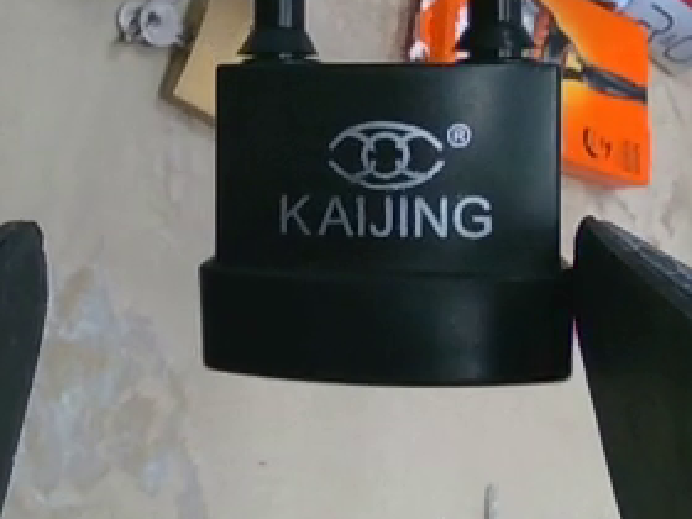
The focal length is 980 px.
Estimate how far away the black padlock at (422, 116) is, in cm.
14.8
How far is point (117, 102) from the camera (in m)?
0.387
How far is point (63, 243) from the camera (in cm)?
36.3
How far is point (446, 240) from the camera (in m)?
0.139
